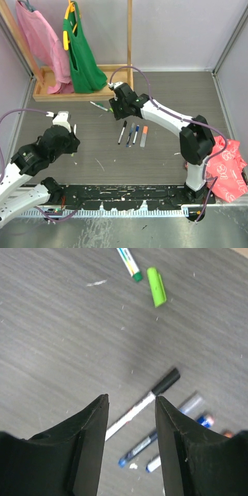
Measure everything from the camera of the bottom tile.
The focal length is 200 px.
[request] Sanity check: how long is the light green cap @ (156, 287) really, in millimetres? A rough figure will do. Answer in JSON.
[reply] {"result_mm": 41}
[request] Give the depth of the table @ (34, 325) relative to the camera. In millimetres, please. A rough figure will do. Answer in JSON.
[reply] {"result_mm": 256}
